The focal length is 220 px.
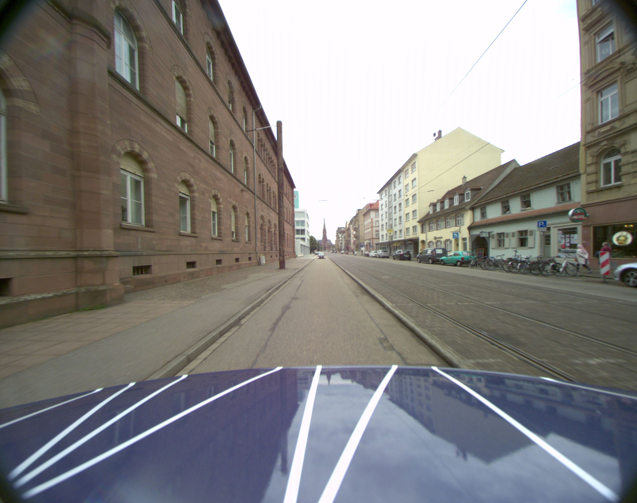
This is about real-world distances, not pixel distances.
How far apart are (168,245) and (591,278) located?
20.7m

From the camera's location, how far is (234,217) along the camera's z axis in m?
18.0

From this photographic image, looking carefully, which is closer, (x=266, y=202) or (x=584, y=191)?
(x=584, y=191)

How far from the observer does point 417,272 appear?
14474mm

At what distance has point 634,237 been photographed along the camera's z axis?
13.8 m

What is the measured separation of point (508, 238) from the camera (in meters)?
19.9

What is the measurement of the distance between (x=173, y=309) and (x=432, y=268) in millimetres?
18298

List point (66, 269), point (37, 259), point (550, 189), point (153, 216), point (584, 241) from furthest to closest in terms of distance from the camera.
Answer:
point (550, 189), point (584, 241), point (153, 216), point (66, 269), point (37, 259)

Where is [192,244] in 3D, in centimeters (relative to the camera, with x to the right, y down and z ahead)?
(-669, -51, 1171)

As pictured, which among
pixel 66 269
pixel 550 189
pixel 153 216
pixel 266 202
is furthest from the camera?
pixel 266 202

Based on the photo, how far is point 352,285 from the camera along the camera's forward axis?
427 inches

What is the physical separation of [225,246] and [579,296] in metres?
17.4

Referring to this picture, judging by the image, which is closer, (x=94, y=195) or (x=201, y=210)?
(x=94, y=195)

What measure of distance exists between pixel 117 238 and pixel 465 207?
29.6 meters

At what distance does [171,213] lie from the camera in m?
10.2

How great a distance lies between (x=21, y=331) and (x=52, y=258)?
5.28 feet

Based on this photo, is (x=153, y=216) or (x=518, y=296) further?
(x=153, y=216)

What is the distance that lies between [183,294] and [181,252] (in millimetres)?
3362

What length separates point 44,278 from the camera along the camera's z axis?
4939 millimetres

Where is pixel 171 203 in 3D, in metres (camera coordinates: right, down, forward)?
(-6.75, -2.29, 10.18)

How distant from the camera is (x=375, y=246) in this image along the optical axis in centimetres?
7511

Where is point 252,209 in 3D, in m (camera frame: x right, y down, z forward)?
(-6.58, -4.37, 21.88)

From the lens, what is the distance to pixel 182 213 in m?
12.0
